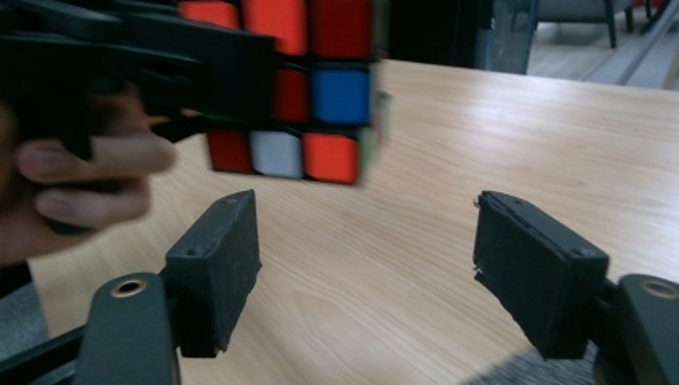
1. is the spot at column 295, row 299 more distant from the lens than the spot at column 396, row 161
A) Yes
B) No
B
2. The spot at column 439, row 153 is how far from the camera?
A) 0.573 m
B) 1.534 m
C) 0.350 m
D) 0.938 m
C
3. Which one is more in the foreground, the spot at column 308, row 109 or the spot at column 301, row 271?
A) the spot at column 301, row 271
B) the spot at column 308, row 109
B
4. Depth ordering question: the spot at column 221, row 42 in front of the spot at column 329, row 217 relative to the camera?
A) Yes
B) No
A
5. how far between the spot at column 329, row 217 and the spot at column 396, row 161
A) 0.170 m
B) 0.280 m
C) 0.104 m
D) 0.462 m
C
